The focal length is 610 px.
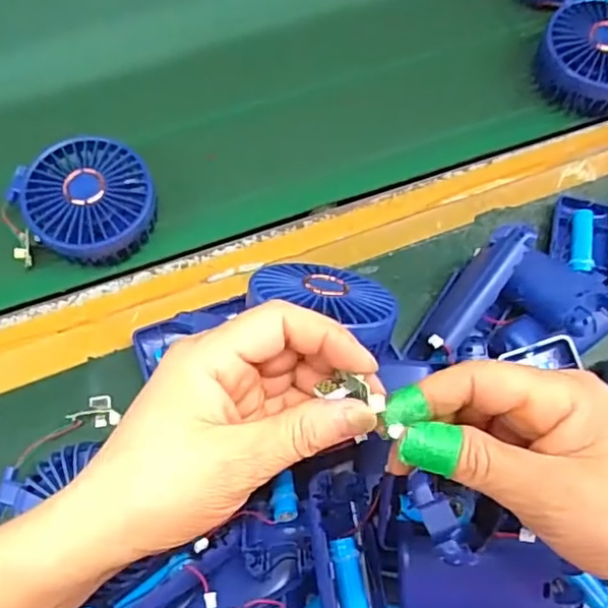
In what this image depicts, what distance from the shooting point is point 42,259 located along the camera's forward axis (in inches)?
17.19

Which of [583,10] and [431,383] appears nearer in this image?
[431,383]

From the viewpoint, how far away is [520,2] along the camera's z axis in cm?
55.1

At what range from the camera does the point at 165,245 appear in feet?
1.480

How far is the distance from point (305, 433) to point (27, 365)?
252 mm

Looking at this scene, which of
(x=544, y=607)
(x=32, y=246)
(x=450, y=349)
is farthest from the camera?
(x=32, y=246)

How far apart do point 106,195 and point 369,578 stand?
0.977ft

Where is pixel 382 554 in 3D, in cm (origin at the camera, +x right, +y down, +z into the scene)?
(4.4, 13.9, 33.1)

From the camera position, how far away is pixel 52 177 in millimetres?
432

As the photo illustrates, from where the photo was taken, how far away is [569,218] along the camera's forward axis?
0.450 metres

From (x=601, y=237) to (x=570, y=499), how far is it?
28.5 centimetres

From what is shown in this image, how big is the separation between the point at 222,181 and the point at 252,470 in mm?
302

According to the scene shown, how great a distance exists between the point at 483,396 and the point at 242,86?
1.194 ft

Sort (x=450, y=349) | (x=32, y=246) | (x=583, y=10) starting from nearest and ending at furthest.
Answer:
1. (x=450, y=349)
2. (x=32, y=246)
3. (x=583, y=10)

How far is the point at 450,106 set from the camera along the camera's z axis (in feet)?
1.686

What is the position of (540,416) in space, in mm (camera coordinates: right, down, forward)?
(92, 44, 237)

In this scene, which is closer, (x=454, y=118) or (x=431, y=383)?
(x=431, y=383)

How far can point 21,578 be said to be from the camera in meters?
0.217

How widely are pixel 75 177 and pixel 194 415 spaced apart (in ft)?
0.839

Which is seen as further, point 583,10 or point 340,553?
point 583,10

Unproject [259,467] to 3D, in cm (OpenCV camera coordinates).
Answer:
(-1.7, 6.2, 22.7)

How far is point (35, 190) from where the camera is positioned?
0.426 m

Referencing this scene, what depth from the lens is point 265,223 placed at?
46.8 cm
